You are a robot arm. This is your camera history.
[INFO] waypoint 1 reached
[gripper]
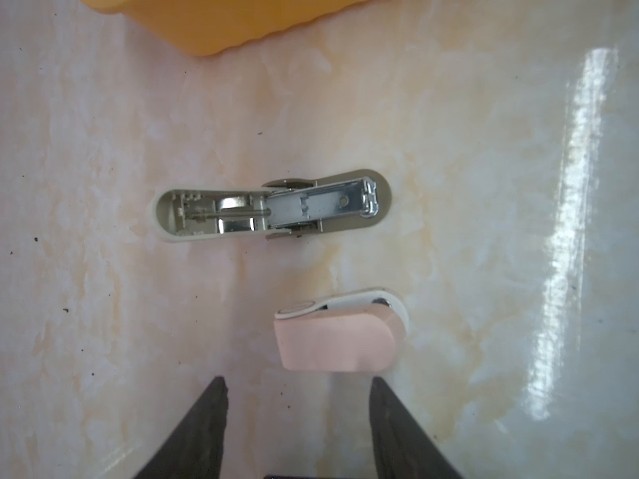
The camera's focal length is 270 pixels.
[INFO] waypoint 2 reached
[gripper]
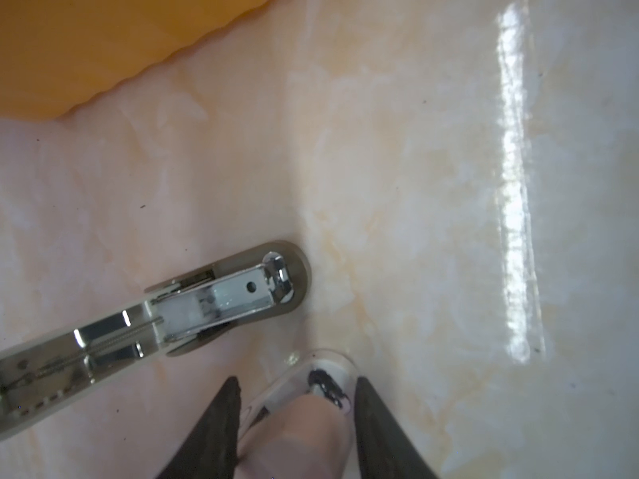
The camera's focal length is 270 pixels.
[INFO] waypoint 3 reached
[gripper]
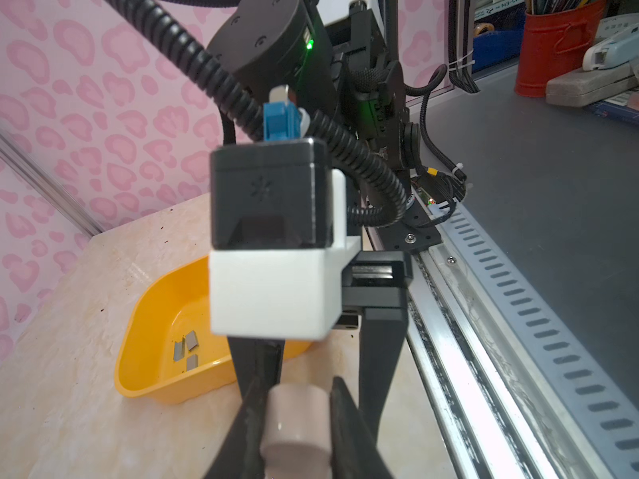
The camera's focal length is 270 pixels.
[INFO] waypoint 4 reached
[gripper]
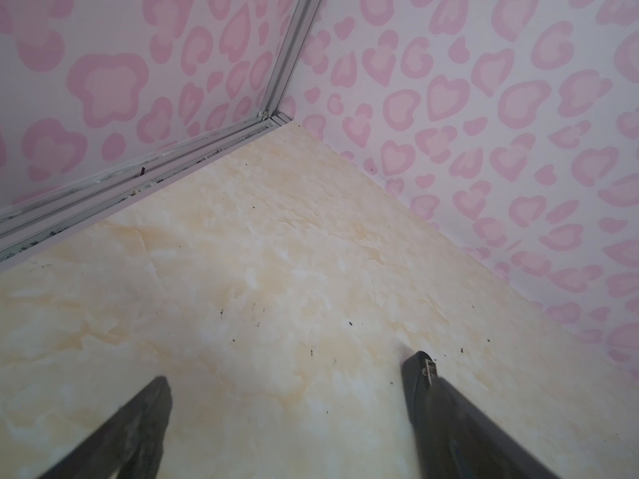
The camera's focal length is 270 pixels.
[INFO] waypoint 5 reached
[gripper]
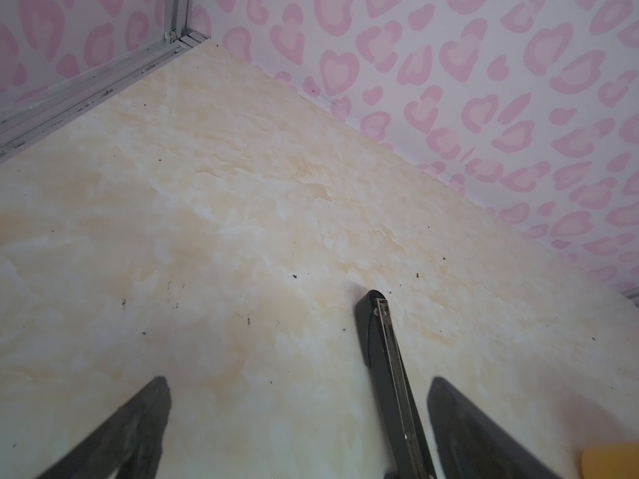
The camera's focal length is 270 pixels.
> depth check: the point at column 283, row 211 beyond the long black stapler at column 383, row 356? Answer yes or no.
Yes
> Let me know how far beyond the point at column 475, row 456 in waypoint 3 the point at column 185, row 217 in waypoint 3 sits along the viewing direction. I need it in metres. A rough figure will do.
0.39
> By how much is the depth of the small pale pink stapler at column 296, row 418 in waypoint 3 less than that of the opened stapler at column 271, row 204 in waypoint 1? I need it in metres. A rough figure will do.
0.06
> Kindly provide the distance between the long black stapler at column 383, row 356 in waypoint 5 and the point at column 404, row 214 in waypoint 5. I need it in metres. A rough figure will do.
0.26
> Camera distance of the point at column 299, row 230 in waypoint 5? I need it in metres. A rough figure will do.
0.31
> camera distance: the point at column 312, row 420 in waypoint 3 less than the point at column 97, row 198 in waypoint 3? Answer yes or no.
Yes
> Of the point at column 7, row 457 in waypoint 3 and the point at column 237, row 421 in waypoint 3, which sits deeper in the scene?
point at column 7, row 457 in waypoint 3
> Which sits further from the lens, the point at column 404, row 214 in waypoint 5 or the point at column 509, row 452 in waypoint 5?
point at column 404, row 214 in waypoint 5
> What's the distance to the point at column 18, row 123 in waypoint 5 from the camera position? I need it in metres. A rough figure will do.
0.25
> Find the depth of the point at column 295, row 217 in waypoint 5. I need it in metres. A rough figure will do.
0.32
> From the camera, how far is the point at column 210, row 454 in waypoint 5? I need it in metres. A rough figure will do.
0.17
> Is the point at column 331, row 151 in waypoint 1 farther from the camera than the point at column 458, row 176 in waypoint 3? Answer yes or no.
No
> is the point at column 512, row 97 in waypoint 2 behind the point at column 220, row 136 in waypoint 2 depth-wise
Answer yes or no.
No
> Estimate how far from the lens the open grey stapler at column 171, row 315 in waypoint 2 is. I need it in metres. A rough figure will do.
0.10
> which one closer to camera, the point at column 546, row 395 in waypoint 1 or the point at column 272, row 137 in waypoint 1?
point at column 546, row 395 in waypoint 1
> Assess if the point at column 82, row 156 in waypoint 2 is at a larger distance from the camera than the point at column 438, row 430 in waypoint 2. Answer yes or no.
Yes
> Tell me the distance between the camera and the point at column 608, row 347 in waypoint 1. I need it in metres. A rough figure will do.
0.12
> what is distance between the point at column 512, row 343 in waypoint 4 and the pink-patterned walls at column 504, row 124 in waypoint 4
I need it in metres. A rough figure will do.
0.36
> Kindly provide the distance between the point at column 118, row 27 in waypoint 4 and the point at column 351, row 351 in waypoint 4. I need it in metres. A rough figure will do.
0.38
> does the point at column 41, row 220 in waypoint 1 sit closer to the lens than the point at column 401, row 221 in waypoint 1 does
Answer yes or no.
No
